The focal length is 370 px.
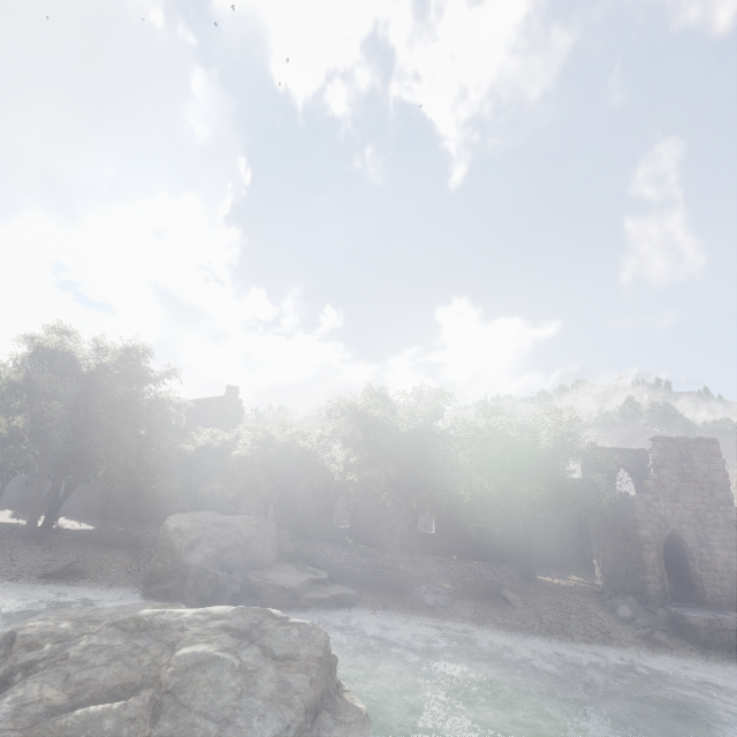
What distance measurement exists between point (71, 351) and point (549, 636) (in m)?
29.2

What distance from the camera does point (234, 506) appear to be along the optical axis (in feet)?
170

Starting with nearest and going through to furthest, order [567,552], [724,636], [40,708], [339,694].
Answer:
[40,708] < [339,694] < [724,636] < [567,552]

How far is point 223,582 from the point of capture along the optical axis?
15.5 metres

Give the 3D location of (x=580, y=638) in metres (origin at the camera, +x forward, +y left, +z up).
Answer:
(17.70, -10.21, -12.97)

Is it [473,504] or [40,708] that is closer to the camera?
[40,708]

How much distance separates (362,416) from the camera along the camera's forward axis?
72.3 ft

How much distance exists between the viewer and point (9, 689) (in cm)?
750

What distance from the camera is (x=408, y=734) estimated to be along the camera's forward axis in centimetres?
1109

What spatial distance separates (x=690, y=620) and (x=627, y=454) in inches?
499

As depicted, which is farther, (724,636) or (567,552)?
(567,552)

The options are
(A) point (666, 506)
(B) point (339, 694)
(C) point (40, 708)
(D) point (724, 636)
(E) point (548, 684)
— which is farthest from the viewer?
(A) point (666, 506)

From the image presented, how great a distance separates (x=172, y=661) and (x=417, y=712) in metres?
8.57

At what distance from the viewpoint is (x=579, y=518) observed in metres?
35.5

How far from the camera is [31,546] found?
61.9 ft

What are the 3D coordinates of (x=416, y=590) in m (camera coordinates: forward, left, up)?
(20.56, -2.67, -12.37)

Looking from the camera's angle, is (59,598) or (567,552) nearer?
(59,598)

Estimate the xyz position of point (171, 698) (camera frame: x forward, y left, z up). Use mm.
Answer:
(7750, 4154, -6939)

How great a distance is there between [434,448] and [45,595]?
20.5m

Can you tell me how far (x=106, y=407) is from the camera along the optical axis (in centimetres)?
2131

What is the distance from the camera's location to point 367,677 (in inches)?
530

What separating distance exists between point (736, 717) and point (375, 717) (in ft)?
43.6

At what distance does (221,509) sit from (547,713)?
3211 cm
